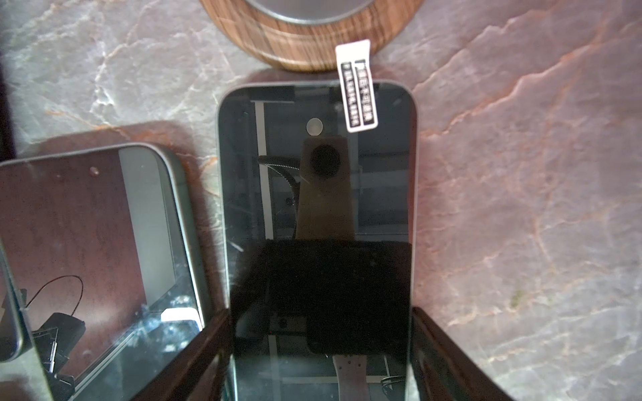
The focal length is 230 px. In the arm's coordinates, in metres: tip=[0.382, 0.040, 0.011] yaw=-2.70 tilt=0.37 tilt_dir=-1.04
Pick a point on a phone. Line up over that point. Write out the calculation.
Phone: pixel (317, 184)
Spot straight below the gripper: (314, 323)
Offset right in the image ≈ 0.001 m
Offset up in the image ≈ 0.055 m
Image right, in the arm's axes = (cos(yaw), sin(yaw)) = (cos(-2.70), sin(-2.70)) = (-0.904, -0.427)
Image up, in the arm's axes = (-sin(yaw), cos(yaw)) = (0.427, -0.904)
Move = offset right × image right + offset up × image up = 0.001 × (-0.904, -0.427) + 0.055 × (0.427, -0.904) = (0.023, -0.050) m
Goal = tip + move = (0.382, 0.040) + (0.023, -0.050) = (0.405, -0.010) m
Length of the move = √(0.023² + (-0.050)²) = 0.055 m
Lined up before moving (within 0.02 m)? 0.055 ≥ 0.02, so no
